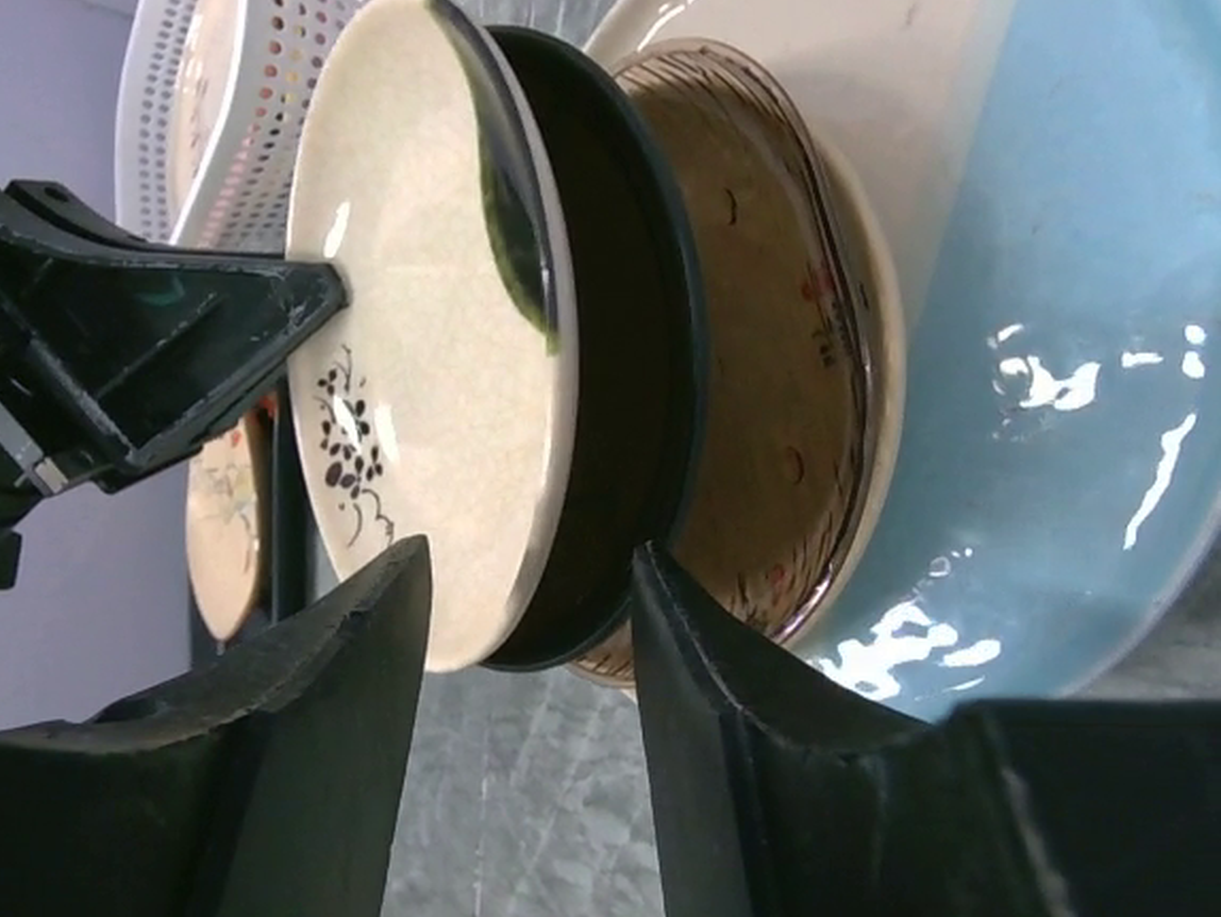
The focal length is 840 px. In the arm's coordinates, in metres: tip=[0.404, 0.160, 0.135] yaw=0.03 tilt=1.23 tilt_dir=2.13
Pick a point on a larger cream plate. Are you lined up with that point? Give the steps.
Larger cream plate: at (1015, 98)
Where the gripper would land if it went straight down: (575, 557)
Gap right in the picture: about 0.053 m
Gap up in the picture: about 0.086 m
Picture right, in the arm's axes = (cos(yaw), sin(yaw)) = (cos(0.03), sin(0.03)) = (1.000, 0.030)
Picture up, in the arm's axes = (-sin(yaw), cos(yaw)) = (-0.030, 1.000)
Move = gap right * picture right + gap up * picture up = 0.053 * (1.000, 0.030) + 0.086 * (-0.030, 1.000) = (0.050, 0.088) m
Goal = tip + move = (0.404, 0.160) + (0.050, 0.088) = (0.454, 0.248) m
Length of the move = sqrt(0.050^2 + 0.088^2) = 0.101 m
Lined up (within 0.02 m)? 0.101 >= 0.02, so no
